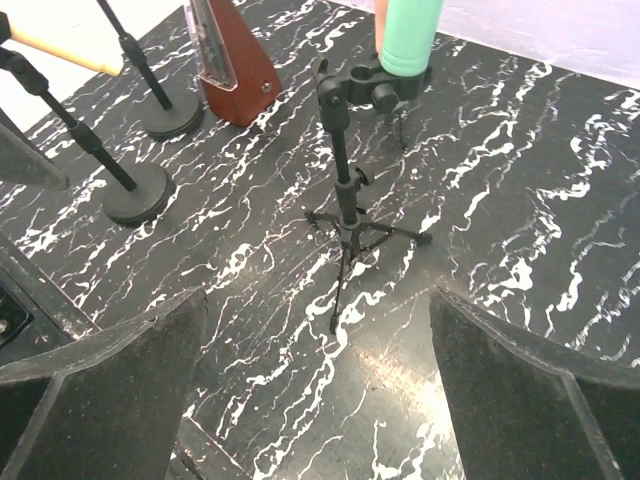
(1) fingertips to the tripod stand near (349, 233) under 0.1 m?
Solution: no
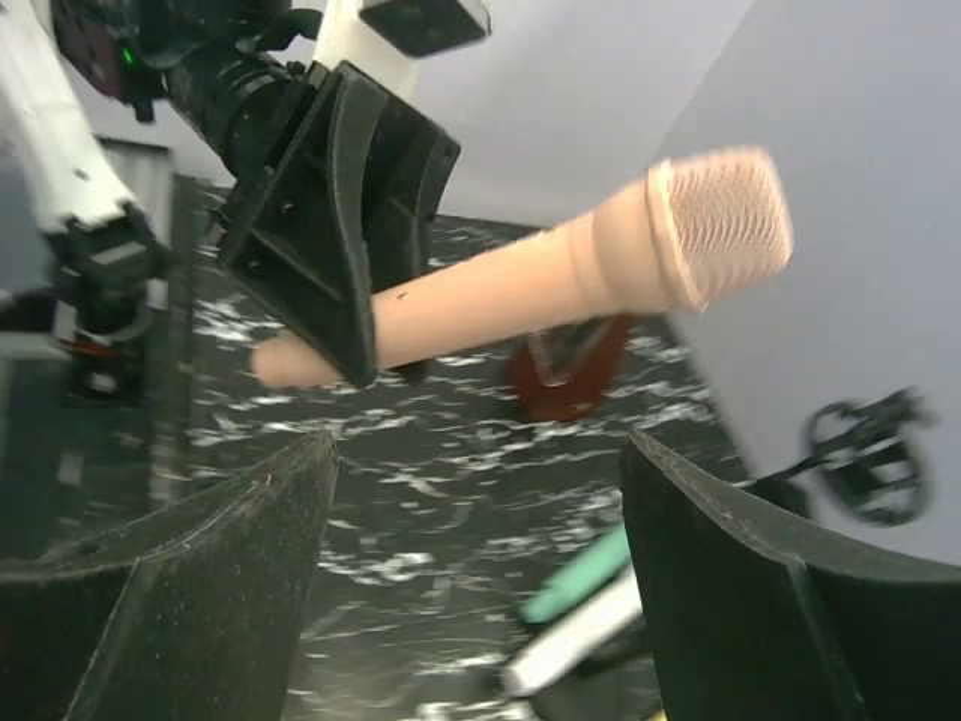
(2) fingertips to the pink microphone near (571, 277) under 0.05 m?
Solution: no
